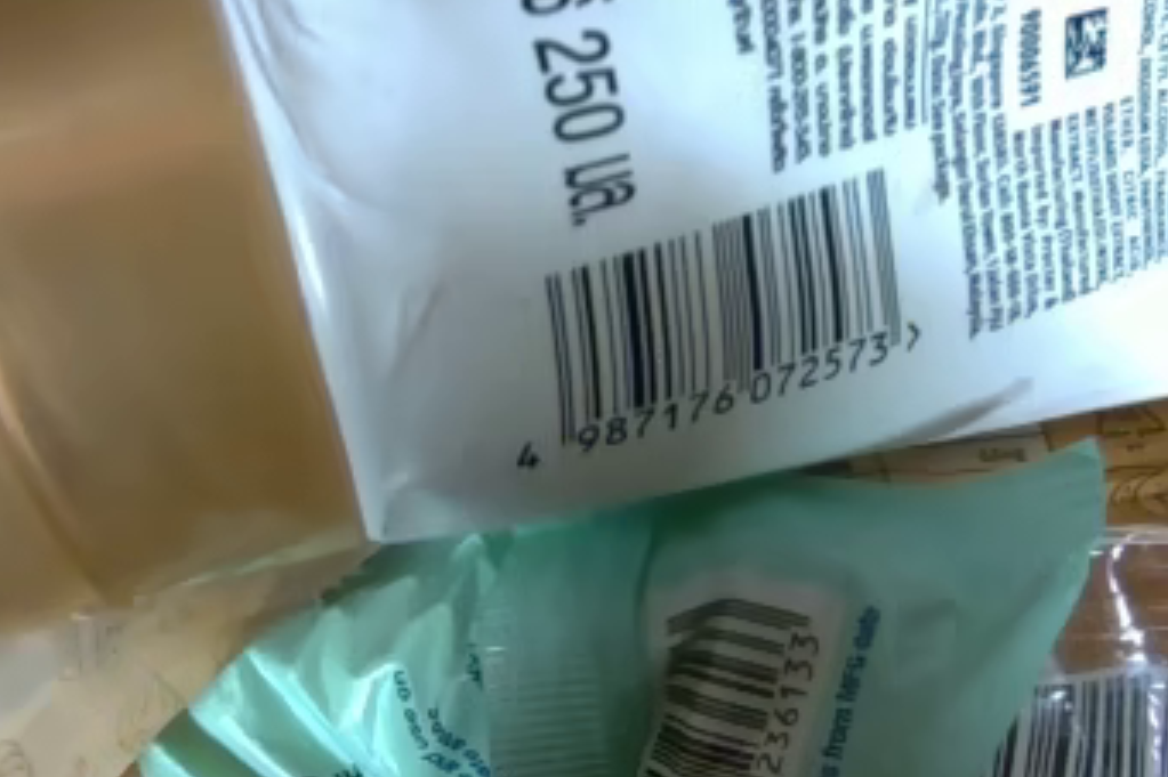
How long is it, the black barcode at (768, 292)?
About 2.3 centimetres
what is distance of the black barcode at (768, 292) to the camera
About 7.2 centimetres
